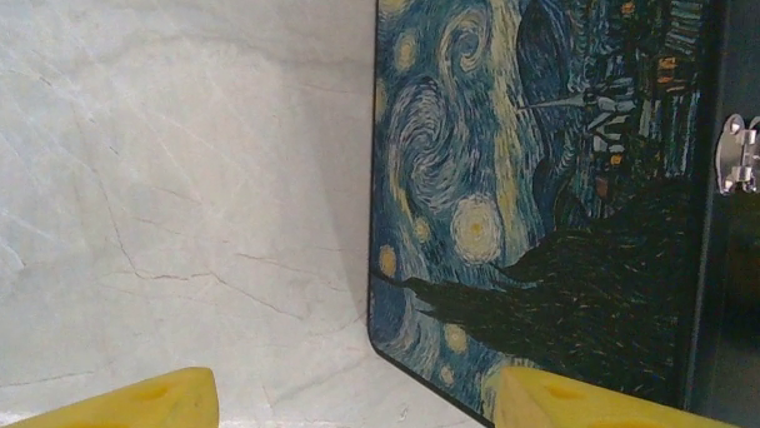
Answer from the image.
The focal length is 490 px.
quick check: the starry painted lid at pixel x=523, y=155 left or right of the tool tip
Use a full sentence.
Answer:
Relative to the gripper, the starry painted lid at pixel x=523, y=155 is on the right.
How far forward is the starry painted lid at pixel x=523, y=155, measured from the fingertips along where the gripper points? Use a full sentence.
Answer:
The approach depth from the fingertips to the starry painted lid at pixel x=523, y=155 is about 10.9 centimetres.
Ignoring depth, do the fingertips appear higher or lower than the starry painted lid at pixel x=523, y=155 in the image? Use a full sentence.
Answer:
The fingertips are lower in the image.
